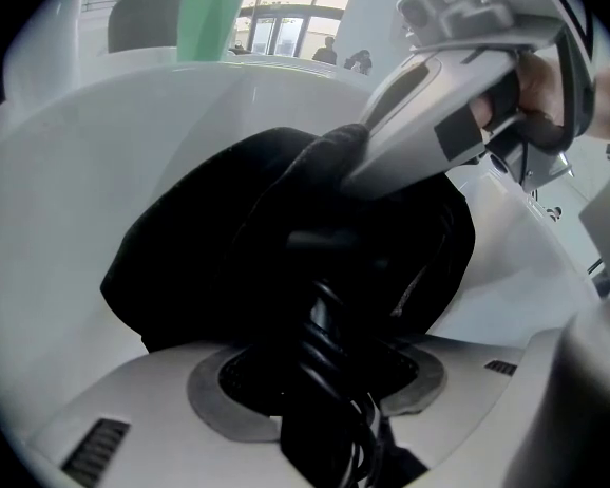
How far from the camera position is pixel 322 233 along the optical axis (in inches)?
4.26

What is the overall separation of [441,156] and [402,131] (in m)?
0.020

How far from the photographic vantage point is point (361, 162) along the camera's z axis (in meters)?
0.065

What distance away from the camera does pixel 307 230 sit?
0.356 ft

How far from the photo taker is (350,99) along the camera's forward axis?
4.94 inches

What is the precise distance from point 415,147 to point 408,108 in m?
0.018

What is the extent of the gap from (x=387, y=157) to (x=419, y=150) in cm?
1.3

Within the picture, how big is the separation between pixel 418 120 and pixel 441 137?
0.038ft

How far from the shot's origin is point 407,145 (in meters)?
0.049

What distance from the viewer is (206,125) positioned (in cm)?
11.9

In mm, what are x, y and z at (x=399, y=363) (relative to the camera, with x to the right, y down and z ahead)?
(44, 58, 58)

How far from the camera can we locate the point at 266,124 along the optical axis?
16.2cm

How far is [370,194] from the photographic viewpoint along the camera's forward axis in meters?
0.078

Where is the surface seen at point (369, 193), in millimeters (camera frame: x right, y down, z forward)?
(34, -27, 78)

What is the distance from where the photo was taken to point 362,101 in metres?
0.124

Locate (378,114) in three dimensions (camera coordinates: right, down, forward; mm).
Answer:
(44, -80, 76)
